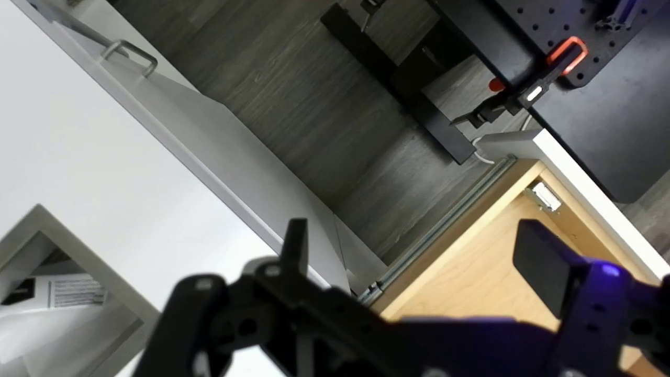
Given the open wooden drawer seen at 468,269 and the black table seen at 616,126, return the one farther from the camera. open wooden drawer
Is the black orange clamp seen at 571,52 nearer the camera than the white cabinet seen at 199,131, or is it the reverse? black orange clamp
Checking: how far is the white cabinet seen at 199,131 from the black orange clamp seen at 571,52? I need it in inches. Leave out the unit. 17.6
